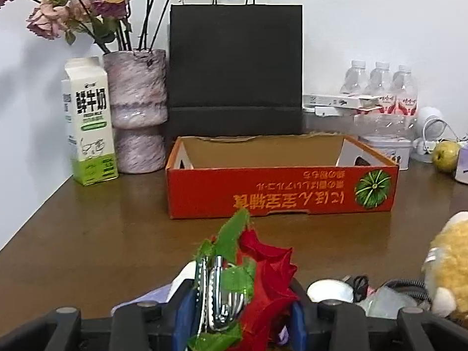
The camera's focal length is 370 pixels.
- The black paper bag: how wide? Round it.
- 25 centimetres
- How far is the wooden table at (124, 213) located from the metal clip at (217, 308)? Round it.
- 43 centimetres
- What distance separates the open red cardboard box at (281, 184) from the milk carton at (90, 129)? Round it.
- 37 centimetres
